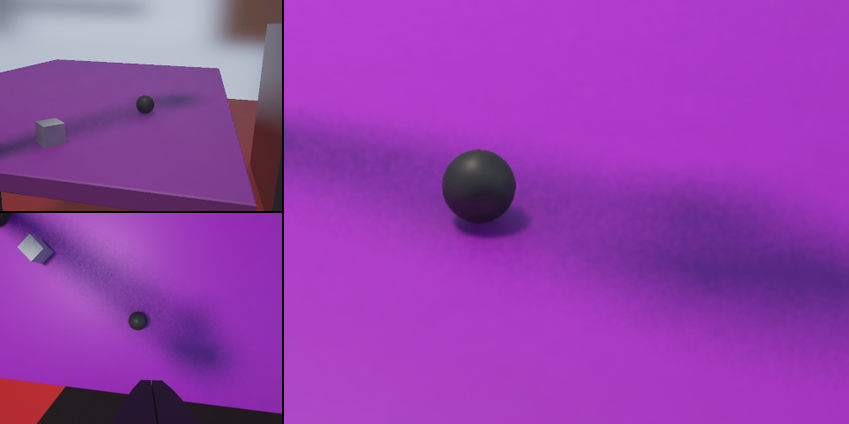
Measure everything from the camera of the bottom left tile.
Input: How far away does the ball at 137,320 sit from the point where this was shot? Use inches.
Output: I'd say 12.8 inches.
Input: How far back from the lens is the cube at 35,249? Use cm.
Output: Roughly 30.6 centimeters.
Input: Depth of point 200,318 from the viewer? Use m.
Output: Roughly 0.363 meters.
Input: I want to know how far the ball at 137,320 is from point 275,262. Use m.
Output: I'd say 0.313 meters.
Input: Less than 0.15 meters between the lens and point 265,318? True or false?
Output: False
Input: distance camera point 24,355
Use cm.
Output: Its depth is about 38.1 centimeters.
